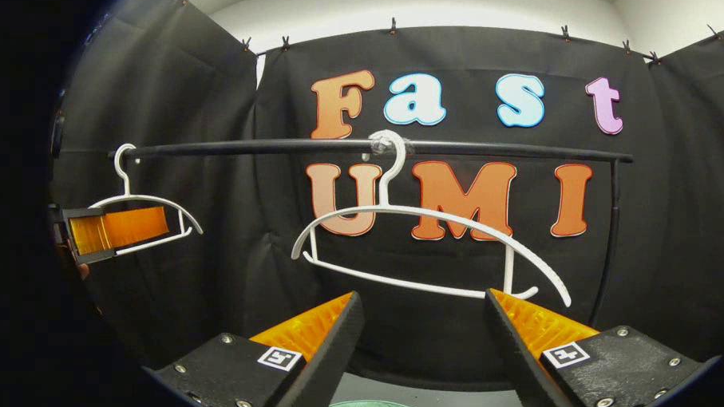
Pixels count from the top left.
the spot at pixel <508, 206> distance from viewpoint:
78 centimeters.
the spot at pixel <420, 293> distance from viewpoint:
93 centimeters.
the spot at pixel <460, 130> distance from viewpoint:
84 centimeters.
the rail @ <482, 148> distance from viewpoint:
29 centimeters.
